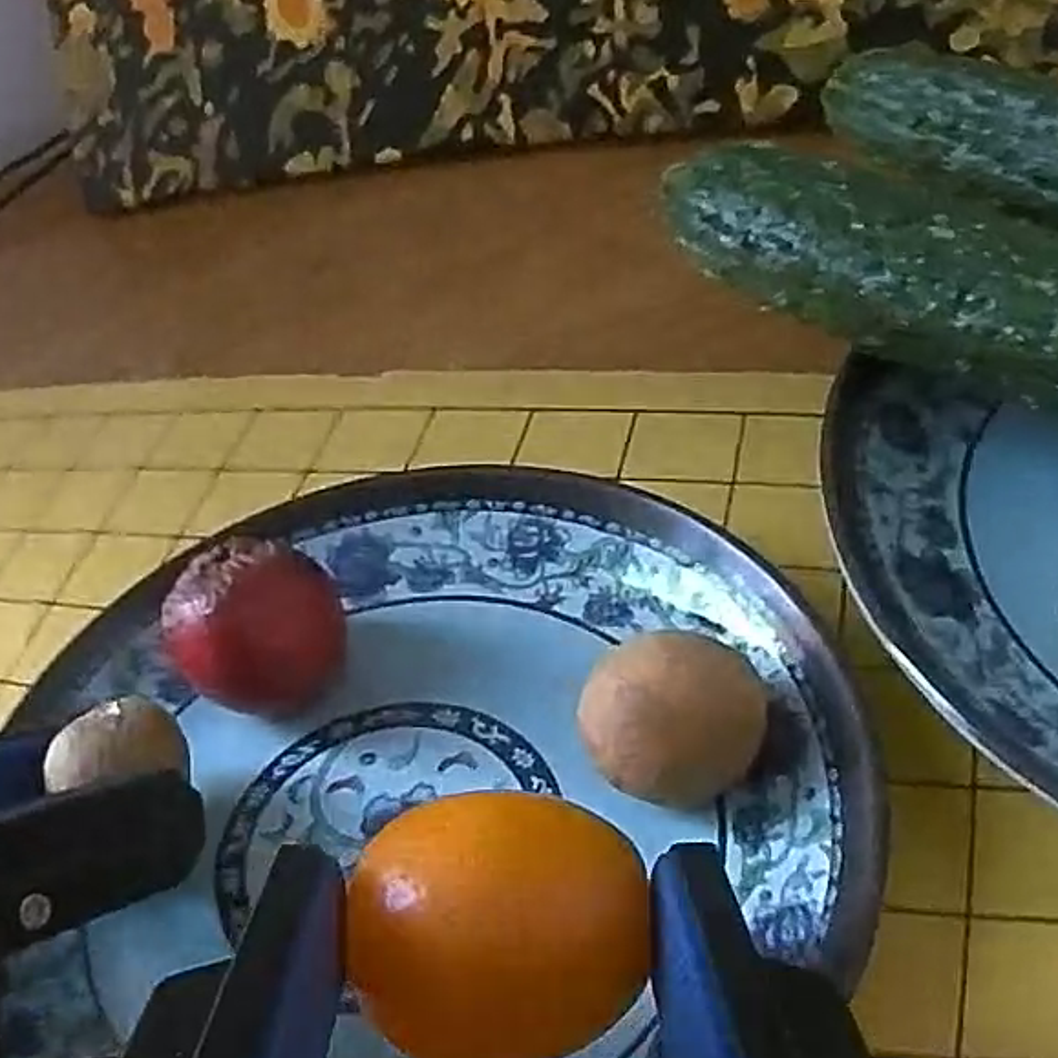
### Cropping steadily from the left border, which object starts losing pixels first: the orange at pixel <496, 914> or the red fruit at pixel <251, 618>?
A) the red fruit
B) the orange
A

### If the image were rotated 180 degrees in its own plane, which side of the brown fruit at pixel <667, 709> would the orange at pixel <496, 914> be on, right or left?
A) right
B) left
A

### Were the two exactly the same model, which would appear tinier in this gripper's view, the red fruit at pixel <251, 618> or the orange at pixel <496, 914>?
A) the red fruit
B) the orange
A

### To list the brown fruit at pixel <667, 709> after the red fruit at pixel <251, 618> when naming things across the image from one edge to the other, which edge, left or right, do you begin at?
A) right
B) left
B

